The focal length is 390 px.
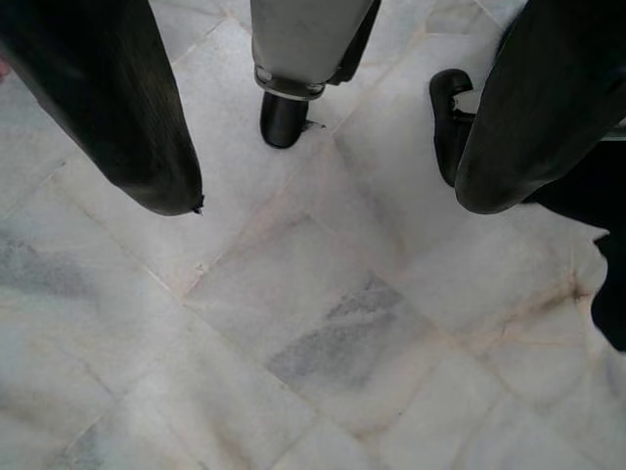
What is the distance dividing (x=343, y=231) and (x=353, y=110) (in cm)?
19.7

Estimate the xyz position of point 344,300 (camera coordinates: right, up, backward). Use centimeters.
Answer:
(5.3, -9.8, -65.8)

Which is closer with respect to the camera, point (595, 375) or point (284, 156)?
point (284, 156)

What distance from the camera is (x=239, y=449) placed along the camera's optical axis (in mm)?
656

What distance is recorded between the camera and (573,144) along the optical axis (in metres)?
0.078

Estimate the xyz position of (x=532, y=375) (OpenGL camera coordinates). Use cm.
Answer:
(40.8, -24.8, -71.5)

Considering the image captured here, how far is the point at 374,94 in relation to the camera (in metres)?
0.623

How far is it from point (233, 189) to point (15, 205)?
0.333 meters

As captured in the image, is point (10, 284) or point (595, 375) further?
point (595, 375)

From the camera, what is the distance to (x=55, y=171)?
0.589 m

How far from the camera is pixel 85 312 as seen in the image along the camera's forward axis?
0.614m

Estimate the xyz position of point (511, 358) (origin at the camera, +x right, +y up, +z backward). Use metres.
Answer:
(0.362, -0.214, -0.705)

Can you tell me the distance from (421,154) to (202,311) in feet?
1.462

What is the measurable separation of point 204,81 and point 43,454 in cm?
64.9

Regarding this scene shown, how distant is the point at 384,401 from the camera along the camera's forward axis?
0.680 meters

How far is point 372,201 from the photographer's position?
64.6cm

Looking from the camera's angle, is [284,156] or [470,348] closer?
[284,156]

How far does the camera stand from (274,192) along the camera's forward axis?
0.625 metres

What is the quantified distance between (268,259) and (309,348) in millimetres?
166

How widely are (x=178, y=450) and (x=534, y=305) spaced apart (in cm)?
67.6

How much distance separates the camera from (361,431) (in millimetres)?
678
